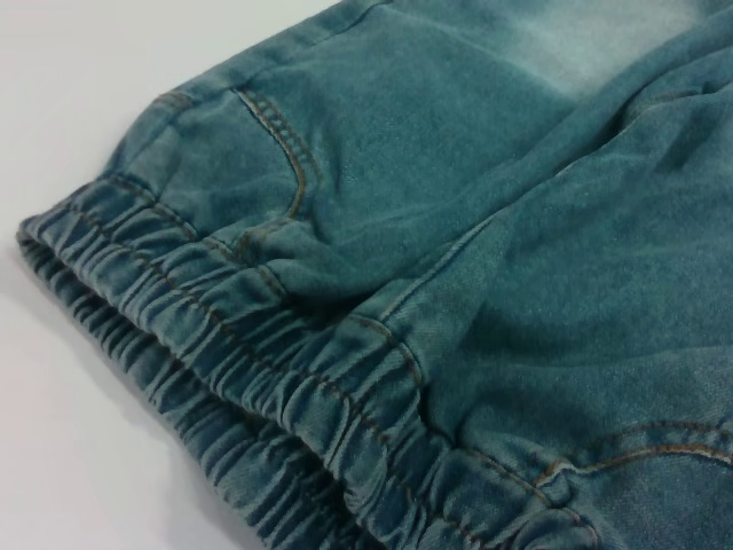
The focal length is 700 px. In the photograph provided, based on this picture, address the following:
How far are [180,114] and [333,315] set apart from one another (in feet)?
0.378

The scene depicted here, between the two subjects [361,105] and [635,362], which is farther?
[361,105]

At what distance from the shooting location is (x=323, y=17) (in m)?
0.357

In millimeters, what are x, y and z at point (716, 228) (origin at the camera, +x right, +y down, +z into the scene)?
(147, -20, 289)

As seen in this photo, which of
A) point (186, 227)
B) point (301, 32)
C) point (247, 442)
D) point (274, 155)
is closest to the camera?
point (247, 442)

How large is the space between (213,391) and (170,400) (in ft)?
0.050

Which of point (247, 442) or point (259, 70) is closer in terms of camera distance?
point (247, 442)

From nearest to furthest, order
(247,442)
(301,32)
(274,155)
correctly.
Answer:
(247,442) < (274,155) < (301,32)

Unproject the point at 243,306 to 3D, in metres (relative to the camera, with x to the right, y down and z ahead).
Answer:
(-0.037, 0.009, 0.226)

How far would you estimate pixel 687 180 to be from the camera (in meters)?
0.301

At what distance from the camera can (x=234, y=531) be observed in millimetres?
202

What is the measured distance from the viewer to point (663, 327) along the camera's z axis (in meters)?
0.254

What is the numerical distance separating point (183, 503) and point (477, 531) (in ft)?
0.278

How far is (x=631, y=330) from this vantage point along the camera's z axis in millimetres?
252

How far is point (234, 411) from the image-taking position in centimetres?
21.8

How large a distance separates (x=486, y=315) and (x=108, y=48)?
0.219m

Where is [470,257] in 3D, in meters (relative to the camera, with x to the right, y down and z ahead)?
(0.040, -0.008, 0.253)

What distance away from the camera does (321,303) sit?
234 mm

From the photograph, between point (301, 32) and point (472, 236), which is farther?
point (301, 32)

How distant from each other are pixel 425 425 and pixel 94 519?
0.101 meters

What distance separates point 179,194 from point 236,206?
0.021 m

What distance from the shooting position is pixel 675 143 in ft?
0.971

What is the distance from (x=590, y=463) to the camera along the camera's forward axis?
0.216 meters
